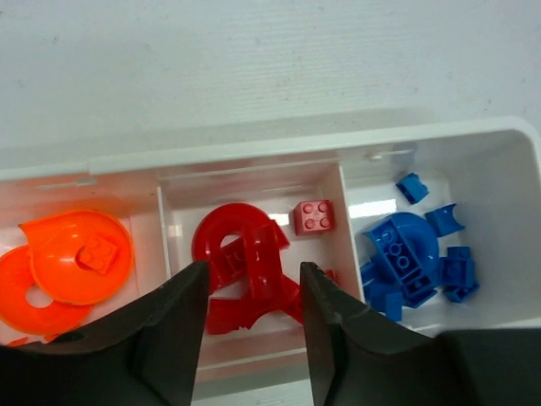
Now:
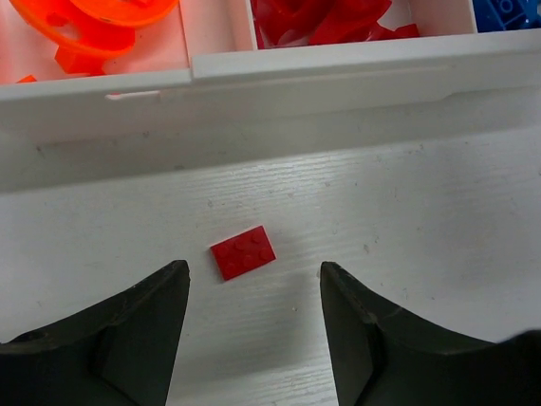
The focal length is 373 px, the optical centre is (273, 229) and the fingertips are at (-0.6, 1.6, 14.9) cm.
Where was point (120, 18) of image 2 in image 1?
[80, 294]
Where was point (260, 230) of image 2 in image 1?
out of view
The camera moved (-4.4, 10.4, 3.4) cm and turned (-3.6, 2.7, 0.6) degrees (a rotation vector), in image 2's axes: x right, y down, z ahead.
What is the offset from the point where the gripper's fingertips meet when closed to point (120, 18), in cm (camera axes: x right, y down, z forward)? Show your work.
Match in image 1: (80, 294)
Lens distortion: small
Corrected for the turn = (80, 294) rotated by (3.6, -2.7, -0.6) degrees = (60, 274)
Parallax in y = 274 − 18 = 256 px
Pixels from centre = 274 − 229 = 45 px
Depth = (focal length × move down − pixels from centre × move ahead) ÷ parallax = (373 × 10.4 − 45 × 3.4) ÷ 256 = (3879.2 − 153) ÷ 256 = 3726.2 ÷ 256 = 14.6 cm
Right of the camera ≈ -6.1 cm
Down from the camera ≈ -8.4 cm
From the fingertips = (right, down, depth) − fingertips = (-6.1, -8.4, 14.6) − (-0.6, 1.6, 14.9) = (-5.5, -10.0, -0.3) cm
Would closing now pinch that exact spot? no
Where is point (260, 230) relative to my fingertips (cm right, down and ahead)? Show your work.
Match in image 1: out of view, so can't triangulate
Depth ≈ 15.8 cm
Right of the camera = (x − centre x) × depth ÷ focal length = (260 − 273) × 15.8 ÷ 373 = -0.6 cm
Down from the camera = (y − centre y) × depth ÷ focal length = (230 − 229) × 15.8 ÷ 373 = 0.0 cm
From the fingertips = (right, down, depth) − fingertips = (-0.6, 0.0, 15.8) − (-0.6, 1.6, 14.9) = (0.0, -1.6, 0.9) cm
Would closing now pinch that exact spot? no
